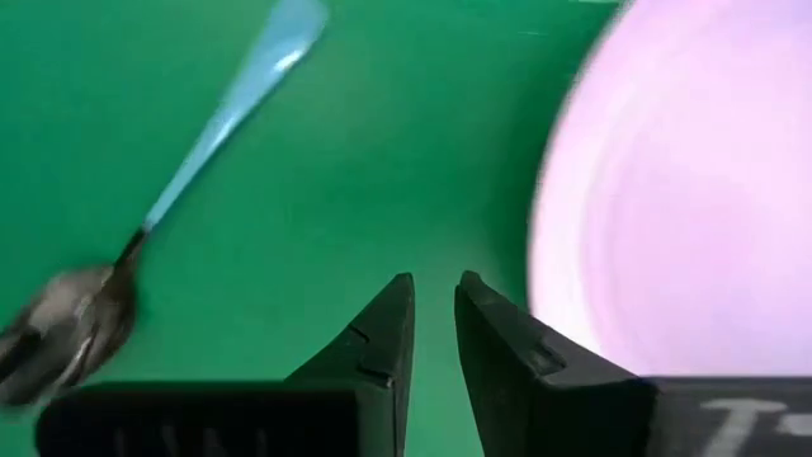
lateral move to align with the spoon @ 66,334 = 147mm to the left
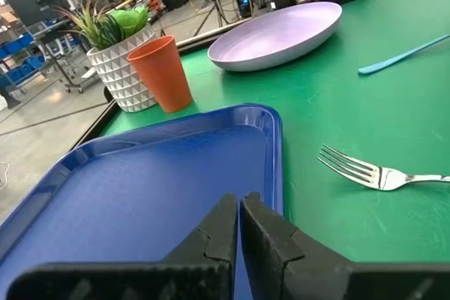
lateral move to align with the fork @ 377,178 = 122mm to the right
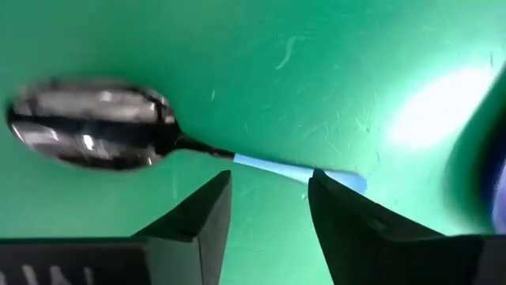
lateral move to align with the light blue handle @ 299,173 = 20mm to the right
